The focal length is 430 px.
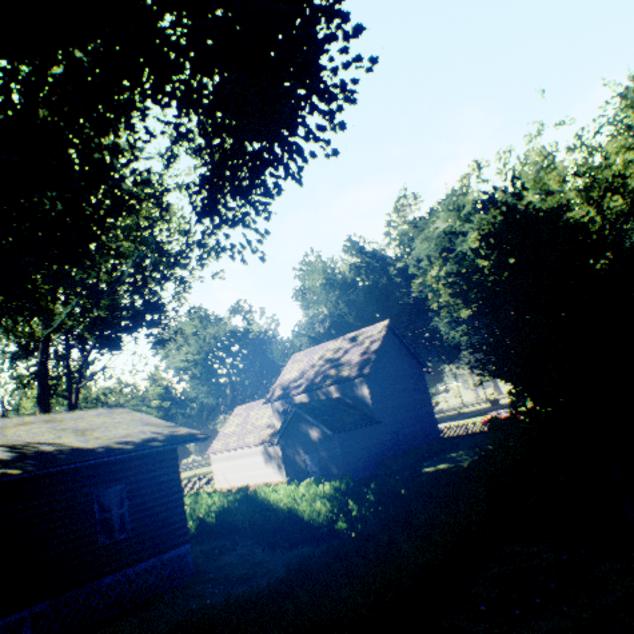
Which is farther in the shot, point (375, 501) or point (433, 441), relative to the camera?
point (433, 441)

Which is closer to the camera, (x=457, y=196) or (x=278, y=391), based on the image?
(x=278, y=391)

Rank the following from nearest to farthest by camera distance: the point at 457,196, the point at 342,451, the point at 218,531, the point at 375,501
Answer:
the point at 375,501, the point at 218,531, the point at 342,451, the point at 457,196

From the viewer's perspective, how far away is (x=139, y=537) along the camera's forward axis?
13.0 metres

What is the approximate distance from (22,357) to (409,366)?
2924cm

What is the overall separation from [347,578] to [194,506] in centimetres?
1639

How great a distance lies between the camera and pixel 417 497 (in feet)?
36.2

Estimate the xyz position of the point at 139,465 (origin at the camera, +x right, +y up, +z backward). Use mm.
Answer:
(-5933, -4960, -13748)

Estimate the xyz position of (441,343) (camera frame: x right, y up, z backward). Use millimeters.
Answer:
(21087, -4627, -74433)

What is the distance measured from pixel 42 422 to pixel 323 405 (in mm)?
19068

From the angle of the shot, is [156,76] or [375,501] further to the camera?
[375,501]

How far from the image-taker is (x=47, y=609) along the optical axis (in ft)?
35.0

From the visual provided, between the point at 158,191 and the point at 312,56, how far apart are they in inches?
784

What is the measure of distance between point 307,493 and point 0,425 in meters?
11.7

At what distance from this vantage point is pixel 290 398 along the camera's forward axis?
120 ft

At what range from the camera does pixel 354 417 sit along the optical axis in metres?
30.4

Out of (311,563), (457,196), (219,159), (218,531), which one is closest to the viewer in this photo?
(311,563)

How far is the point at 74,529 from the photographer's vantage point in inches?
459

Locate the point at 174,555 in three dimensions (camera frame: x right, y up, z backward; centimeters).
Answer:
(-478, -801, -1374)

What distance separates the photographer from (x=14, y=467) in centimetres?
1033

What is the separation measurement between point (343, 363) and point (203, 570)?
73.0ft

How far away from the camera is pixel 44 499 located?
11353 millimetres

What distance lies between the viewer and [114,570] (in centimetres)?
1211
